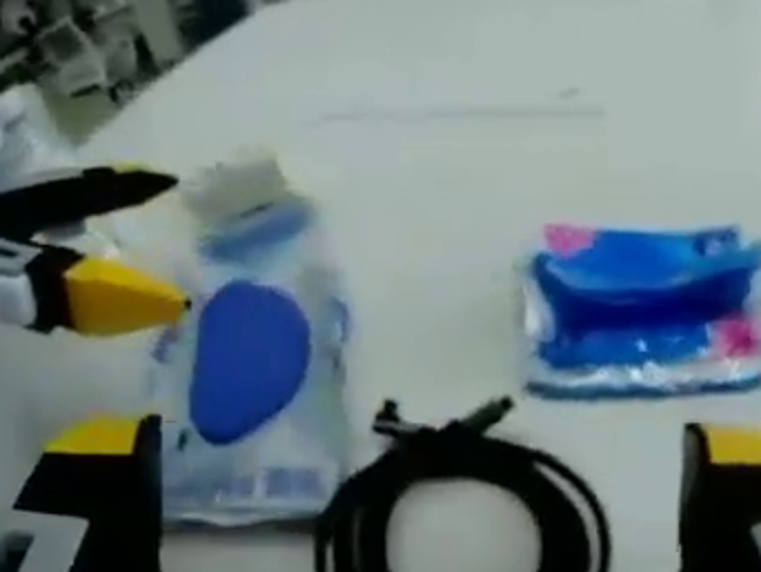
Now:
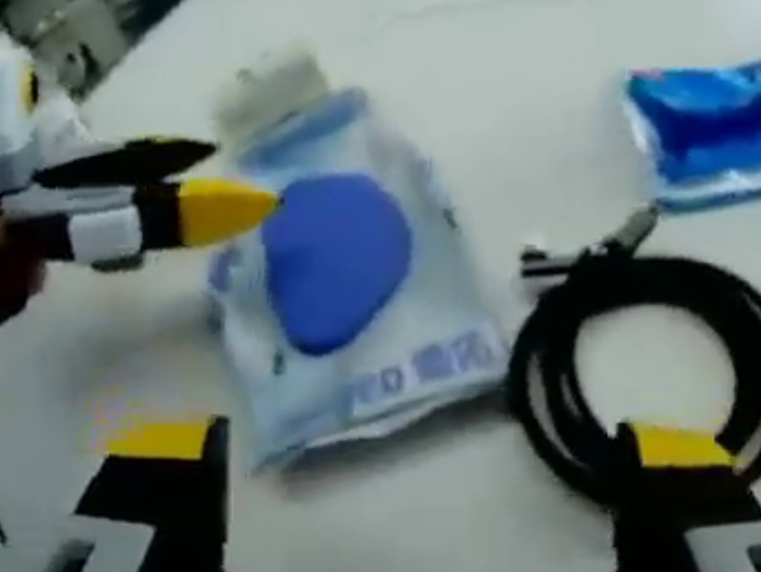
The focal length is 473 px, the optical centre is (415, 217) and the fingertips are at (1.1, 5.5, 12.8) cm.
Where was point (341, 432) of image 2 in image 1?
[202, 513]
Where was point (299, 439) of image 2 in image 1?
[176, 507]
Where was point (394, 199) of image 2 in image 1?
[307, 325]
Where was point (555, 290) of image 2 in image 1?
[394, 453]
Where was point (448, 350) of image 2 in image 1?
[292, 477]
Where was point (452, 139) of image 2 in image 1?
[384, 273]
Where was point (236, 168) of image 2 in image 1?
[193, 252]
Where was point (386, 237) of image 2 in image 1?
[287, 359]
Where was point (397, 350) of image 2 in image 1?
[259, 462]
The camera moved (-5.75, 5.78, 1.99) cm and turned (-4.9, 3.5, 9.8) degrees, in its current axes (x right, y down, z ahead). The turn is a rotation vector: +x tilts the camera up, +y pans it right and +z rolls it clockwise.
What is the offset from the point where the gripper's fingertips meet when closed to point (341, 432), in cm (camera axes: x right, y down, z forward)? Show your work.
In image 1: (202, 513)
Lens distortion: too large to triangulate
Depth ≈ 15.0 cm
Right of the camera ≈ -2.6 cm
Down from the camera ≈ 7.4 cm
Offset = (right, down, depth) - fingertips = (-2.6, 7.4, 15.0) - (1.1, 5.5, 12.8) = (-3.7, 1.9, 2.2) cm
Between the fingers? no
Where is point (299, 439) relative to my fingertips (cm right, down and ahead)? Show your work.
In image 1: (176, 507)
Lens distortion: too large to triangulate
Depth ≈ 15.0 cm
Right of the camera ≈ -4.1 cm
Down from the camera ≈ 7.8 cm
Offset = (right, down, depth) - fingertips = (-4.1, 7.8, 15.0) - (1.1, 5.5, 12.8) = (-5.2, 2.3, 2.2) cm
Between the fingers? no
